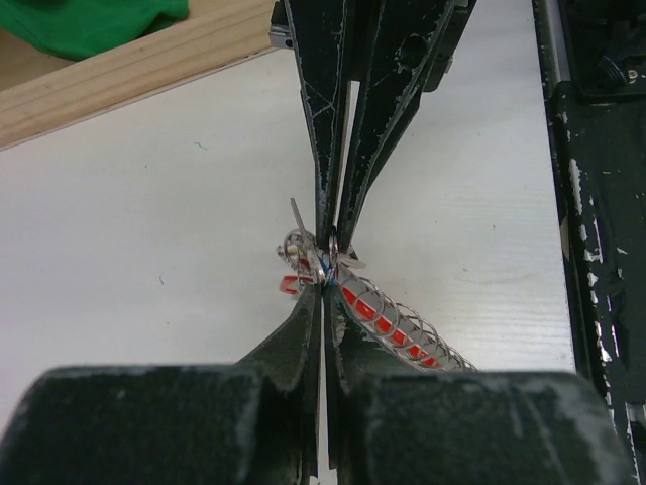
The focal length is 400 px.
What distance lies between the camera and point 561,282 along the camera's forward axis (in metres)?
0.26

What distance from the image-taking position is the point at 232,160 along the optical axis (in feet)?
1.19

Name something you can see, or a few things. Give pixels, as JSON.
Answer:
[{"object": "keyring", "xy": [331, 243]}]

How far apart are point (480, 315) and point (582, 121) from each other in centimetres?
17.7

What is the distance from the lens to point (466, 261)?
0.28 m

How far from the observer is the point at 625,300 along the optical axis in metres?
0.25

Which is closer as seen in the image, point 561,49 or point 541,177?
point 541,177

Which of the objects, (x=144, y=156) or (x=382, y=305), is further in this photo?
(x=144, y=156)

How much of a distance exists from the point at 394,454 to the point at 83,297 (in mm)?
374

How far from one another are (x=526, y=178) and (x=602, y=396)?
6.11 inches

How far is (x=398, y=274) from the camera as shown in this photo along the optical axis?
0.938ft

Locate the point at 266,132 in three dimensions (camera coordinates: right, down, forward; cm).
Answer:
(-5.8, -10.1, 36.6)

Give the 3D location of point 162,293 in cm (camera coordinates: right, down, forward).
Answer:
(-13.6, 4.2, 32.0)

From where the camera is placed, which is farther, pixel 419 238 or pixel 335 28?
pixel 419 238

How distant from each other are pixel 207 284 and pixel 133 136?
19.6 centimetres

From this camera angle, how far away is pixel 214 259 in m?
0.32

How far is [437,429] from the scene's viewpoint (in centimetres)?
3.0

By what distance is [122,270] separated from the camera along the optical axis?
0.34m
